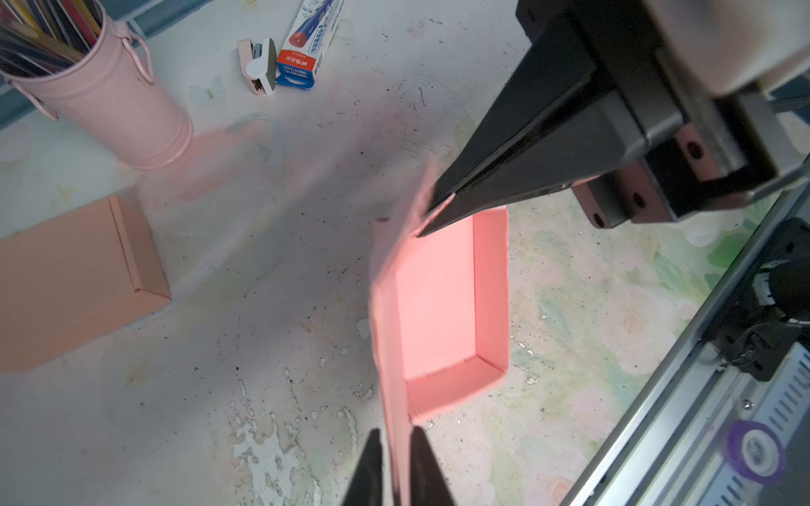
Point to a red-and-blue carton, then give the depth in cm. Answer: x=303, y=57, 36.5 cm
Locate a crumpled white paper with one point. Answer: This image doesn't seem to have a crumpled white paper in it.
The small stapler — depth (cm)? Answer: Close to 34.5 cm.
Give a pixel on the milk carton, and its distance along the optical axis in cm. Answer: I don't see any milk carton in this image.
